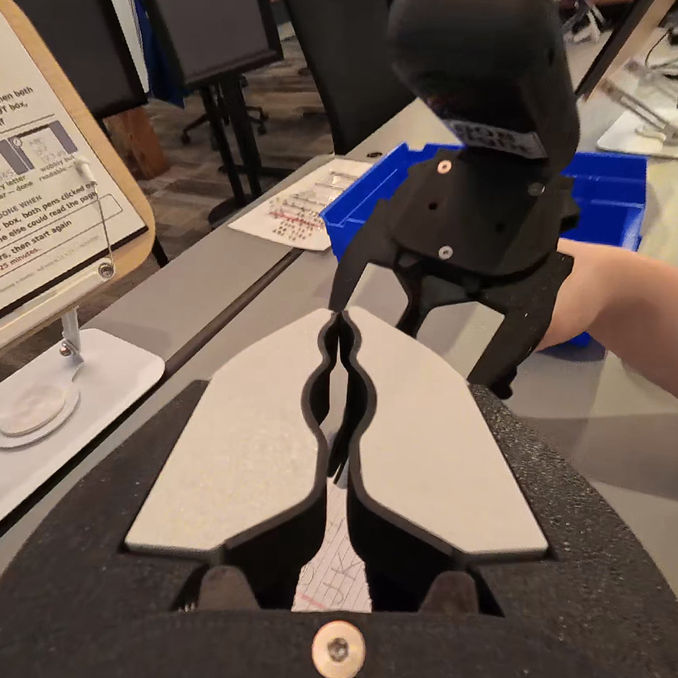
Is the written page at (x=333, y=573) less than 0.2 m out from the lens? True or false?
false

What is the depth value of the point at (x=435, y=508) (m)?
0.070 m

Does the printed sheet at (x=301, y=207) appear closer to the camera than the point at (x=61, y=609) in this picture? True or false?
false

Quick one: the point at (x=652, y=229) nearer the lens than the point at (x=637, y=128)? True or false?
true

How far into the scene is the point at (x=640, y=17), counting from the camera (m)?
0.599 m

In the actual world, the written page at (x=333, y=573) is how far from the printed sheet at (x=301, y=207) (m)?
0.560 m

